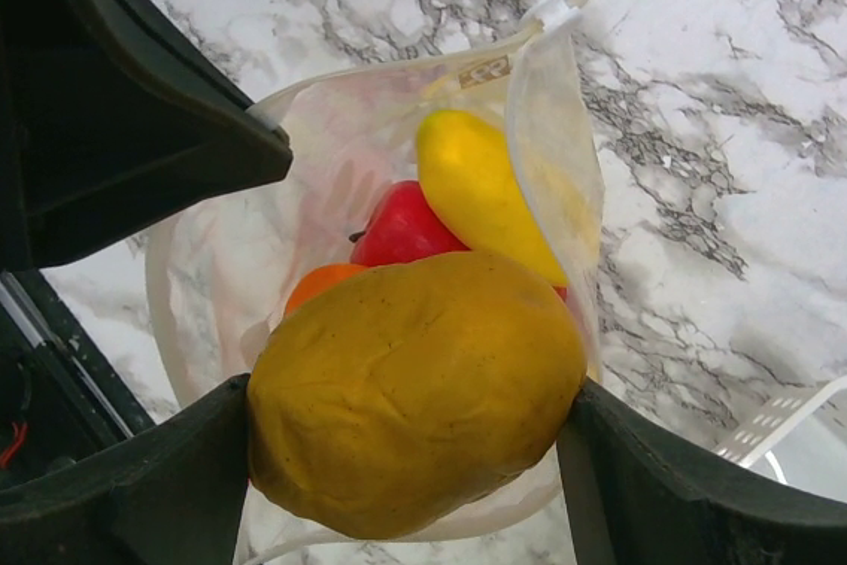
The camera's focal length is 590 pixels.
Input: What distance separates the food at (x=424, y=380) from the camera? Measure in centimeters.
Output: 11
